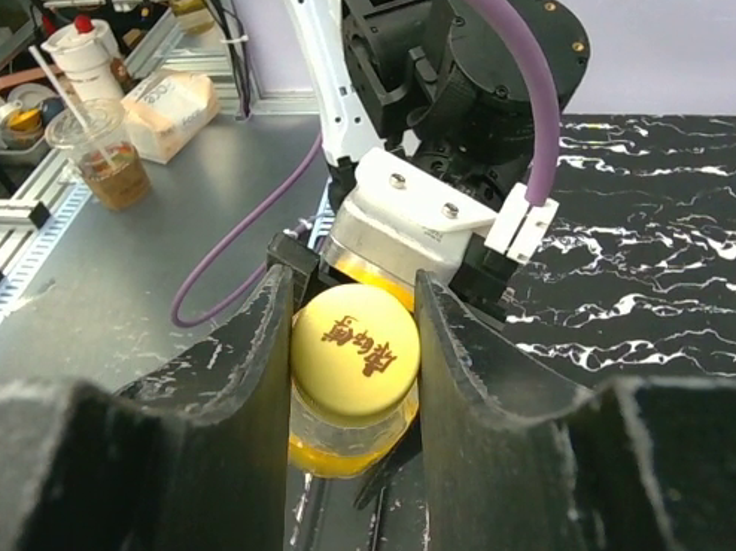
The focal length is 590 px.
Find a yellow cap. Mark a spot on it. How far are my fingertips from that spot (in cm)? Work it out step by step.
Where the fingertips would meet: pixel (360, 283), depth ≈ 14.9 cm
Yellow cap: pixel (353, 349), depth ≈ 11.6 cm
Forward = object depth - fingertip depth = 11.6 - 14.9 = -3.3 cm
Right of the fingertips ≈ -0.1 cm
Down from the fingertips ≈ 0.9 cm
Total distance = sqrt(forward^2 + right^2 + down^2) = sqrt((-3.3)^2 + (-0.1)^2 + 0.9^2) = 3.4 cm
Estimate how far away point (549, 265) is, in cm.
62.9
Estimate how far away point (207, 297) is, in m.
0.656
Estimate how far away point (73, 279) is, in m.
0.700
